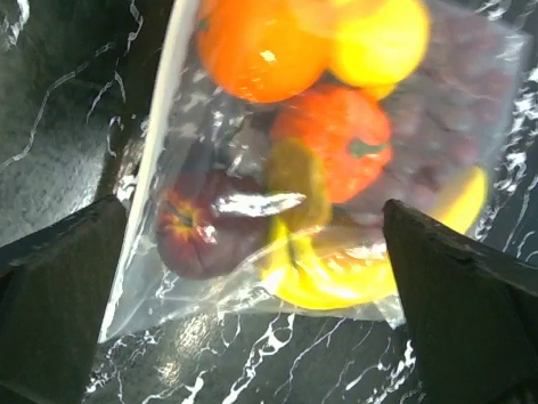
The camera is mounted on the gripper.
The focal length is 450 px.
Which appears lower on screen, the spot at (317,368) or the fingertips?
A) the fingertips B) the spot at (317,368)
B)

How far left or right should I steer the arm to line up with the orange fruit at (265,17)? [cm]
0.2cm right

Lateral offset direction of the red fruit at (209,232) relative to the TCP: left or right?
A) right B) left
B)

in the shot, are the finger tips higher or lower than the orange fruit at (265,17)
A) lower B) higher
A)

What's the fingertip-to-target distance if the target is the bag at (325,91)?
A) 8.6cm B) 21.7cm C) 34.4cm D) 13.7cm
D)

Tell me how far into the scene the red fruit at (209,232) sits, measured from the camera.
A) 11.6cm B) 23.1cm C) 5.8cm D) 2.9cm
B)

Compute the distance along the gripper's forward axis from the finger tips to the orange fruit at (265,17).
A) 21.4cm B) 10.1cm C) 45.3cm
B)

